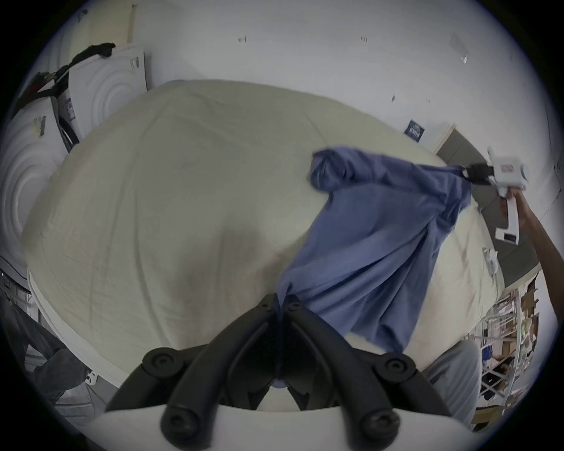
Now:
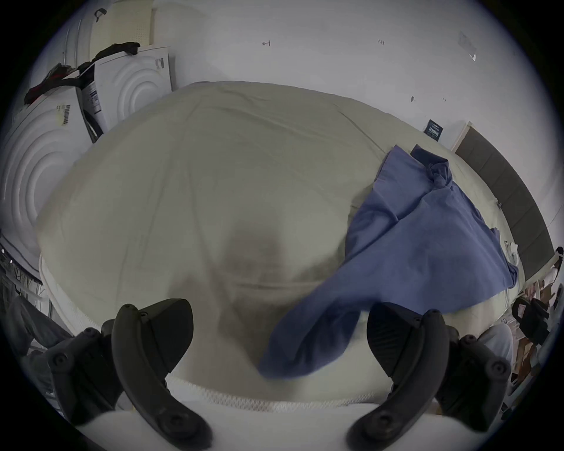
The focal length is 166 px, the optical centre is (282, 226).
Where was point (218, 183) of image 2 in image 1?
[155, 215]
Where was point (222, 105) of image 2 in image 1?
[181, 114]
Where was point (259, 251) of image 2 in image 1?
[181, 286]
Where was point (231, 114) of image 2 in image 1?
[185, 126]
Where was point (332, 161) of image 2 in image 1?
[270, 182]
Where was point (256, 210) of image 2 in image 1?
[182, 245]
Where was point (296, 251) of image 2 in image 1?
[211, 286]
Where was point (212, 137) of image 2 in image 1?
[160, 158]
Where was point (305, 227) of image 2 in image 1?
[223, 263]
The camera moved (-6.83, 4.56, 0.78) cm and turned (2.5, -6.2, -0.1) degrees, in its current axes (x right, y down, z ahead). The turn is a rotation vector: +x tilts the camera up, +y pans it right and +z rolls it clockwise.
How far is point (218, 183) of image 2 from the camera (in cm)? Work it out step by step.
In image 1: (155, 215)
Lens distortion: too large to triangulate
Depth: about 18.7 cm
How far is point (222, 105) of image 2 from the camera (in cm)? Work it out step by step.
In image 1: (181, 114)
Lens distortion: too large to triangulate
Depth: about 35.8 cm
